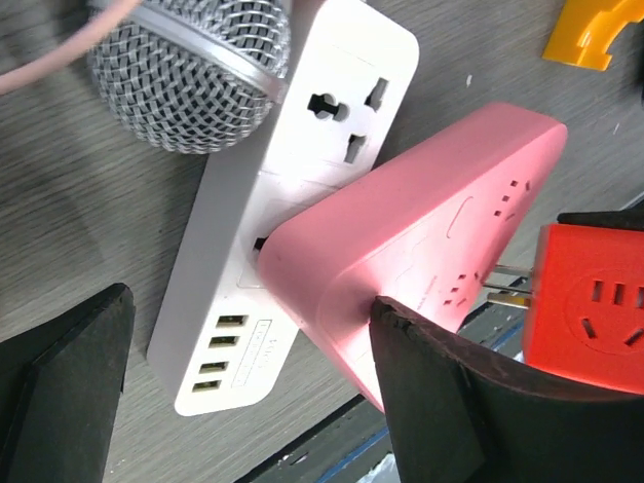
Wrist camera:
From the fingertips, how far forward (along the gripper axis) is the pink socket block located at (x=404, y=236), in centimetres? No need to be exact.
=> 1 cm
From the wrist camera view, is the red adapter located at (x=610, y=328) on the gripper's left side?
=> No
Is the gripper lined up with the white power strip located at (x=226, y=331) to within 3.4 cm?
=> Yes
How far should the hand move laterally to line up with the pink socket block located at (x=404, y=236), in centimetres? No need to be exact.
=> 5 cm to the right
